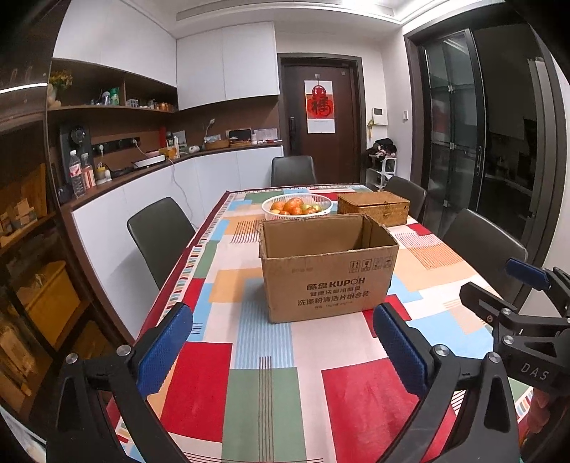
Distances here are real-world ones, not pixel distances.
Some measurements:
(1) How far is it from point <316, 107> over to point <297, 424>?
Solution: 272.9 cm
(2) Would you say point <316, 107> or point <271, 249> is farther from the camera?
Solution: point <316, 107>
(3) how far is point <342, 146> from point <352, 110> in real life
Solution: 50.1 cm
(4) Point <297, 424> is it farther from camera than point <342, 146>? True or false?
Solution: false
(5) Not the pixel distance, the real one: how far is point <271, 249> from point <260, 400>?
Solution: 31.0 cm
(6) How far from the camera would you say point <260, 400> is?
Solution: 26.0 cm
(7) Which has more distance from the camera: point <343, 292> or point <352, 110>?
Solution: point <352, 110>
